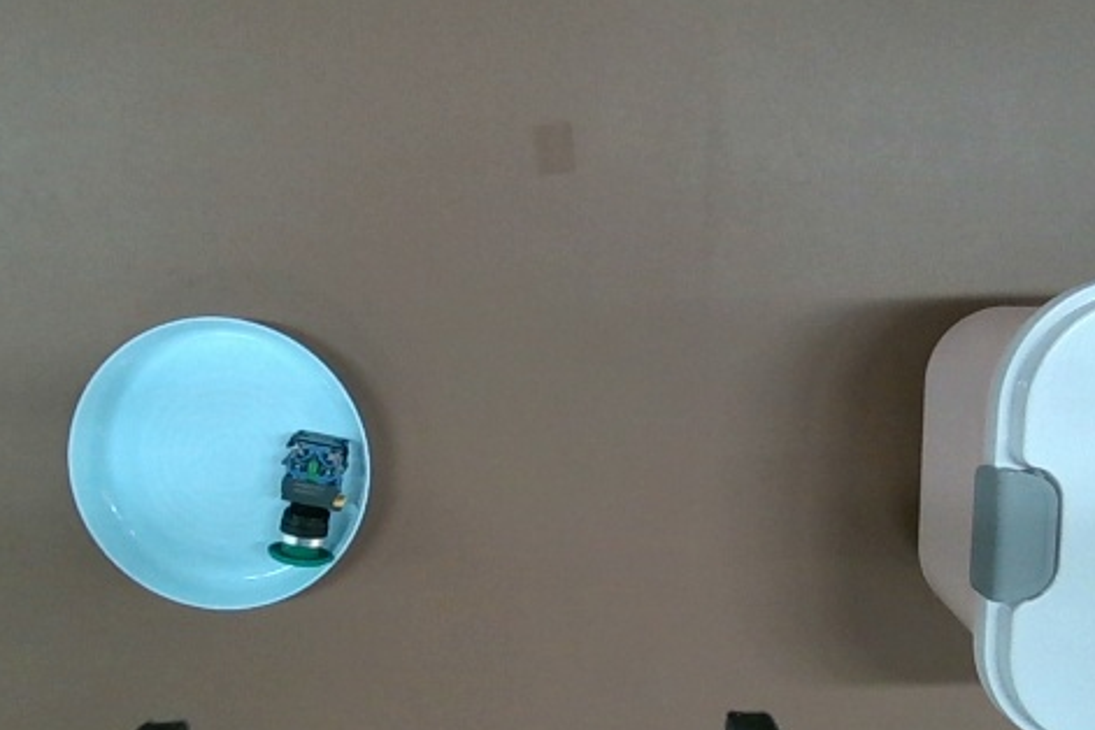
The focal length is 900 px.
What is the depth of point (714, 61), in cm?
53.3
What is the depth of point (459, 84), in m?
0.534
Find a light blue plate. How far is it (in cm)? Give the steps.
Location: (191, 414)
Edges: (70, 463), (368, 463)
Apparent size = 368 - 70 = 298 px
True size: about 18.3 cm
Distance = focal length * true size / apparent size = 900 * 18.3 / 298 = 55.3 cm
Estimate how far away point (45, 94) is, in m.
0.534
